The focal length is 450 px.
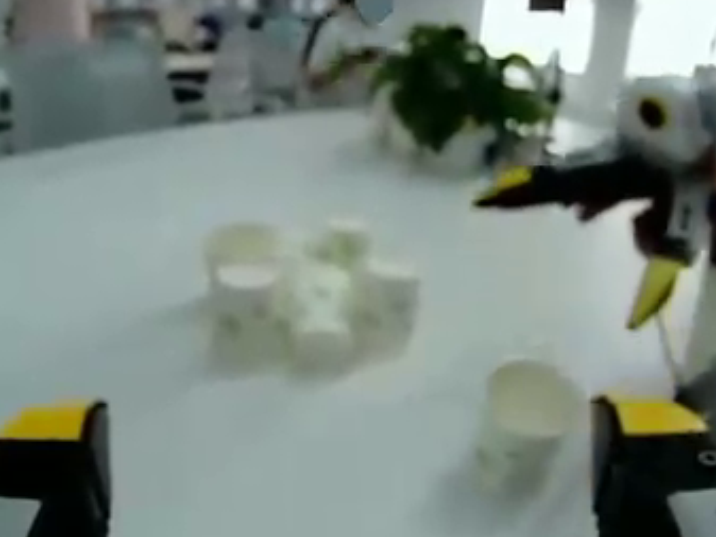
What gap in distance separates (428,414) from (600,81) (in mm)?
5390

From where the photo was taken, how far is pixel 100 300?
0.436m

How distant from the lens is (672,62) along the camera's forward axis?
12.157 feet

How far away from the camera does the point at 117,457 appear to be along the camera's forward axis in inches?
11.03

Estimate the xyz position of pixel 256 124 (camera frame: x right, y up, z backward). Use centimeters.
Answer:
(-28.9, 40.5, -121.3)

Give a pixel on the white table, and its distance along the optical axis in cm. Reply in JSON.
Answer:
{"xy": [103, 306], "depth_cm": 43.0}

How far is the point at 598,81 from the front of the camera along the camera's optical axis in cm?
441.5

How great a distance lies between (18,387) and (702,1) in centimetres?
573.9

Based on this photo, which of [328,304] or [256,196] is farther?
[256,196]

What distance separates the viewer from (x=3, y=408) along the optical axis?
282 millimetres

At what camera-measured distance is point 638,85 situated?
254 millimetres

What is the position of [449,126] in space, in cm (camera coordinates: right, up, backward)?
(18.3, 27.8, -85.2)

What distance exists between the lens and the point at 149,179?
761mm

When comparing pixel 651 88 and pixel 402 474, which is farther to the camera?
pixel 402 474

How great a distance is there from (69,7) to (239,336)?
2.324m

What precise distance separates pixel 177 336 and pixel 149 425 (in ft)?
0.371

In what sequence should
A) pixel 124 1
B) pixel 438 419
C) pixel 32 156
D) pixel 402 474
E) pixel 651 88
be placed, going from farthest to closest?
pixel 124 1, pixel 32 156, pixel 438 419, pixel 402 474, pixel 651 88

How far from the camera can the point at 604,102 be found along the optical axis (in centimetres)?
444.5
